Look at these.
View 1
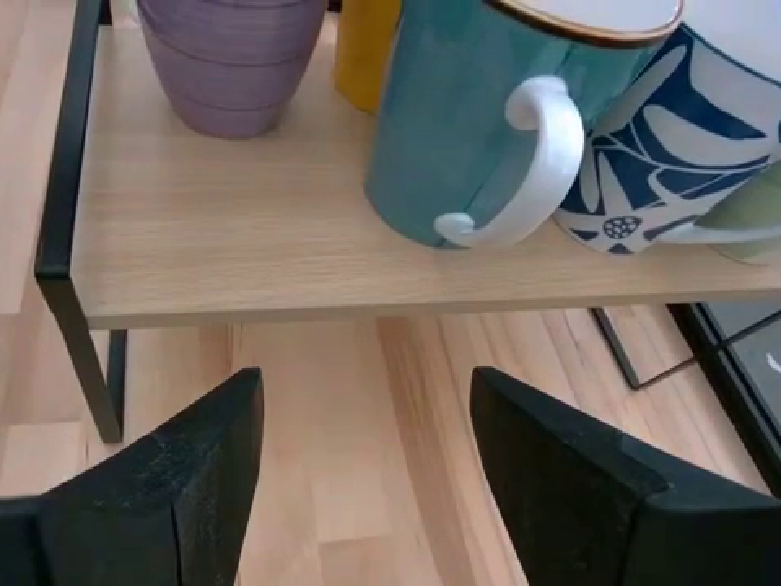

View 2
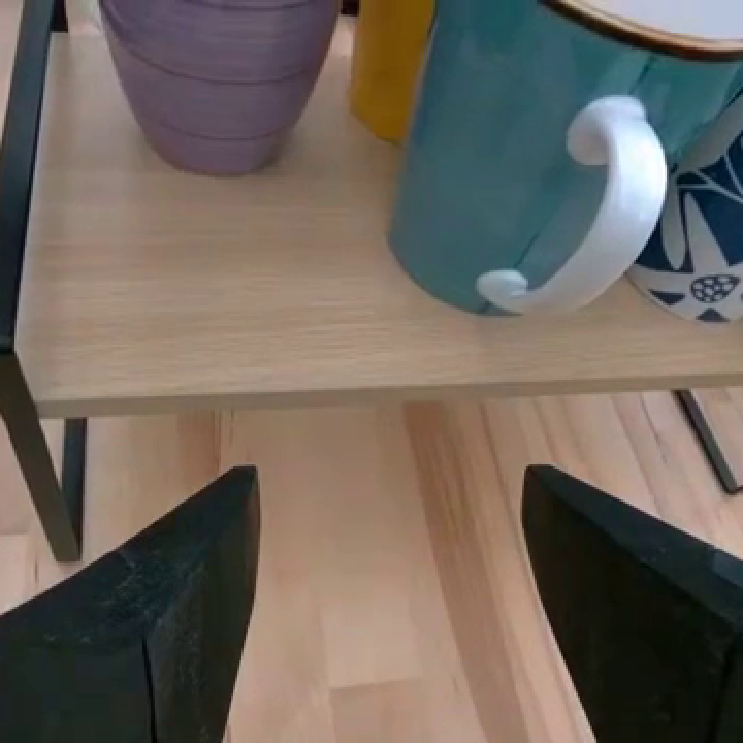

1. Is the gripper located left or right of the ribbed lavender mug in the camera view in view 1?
right
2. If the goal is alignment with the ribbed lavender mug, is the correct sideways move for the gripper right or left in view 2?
left
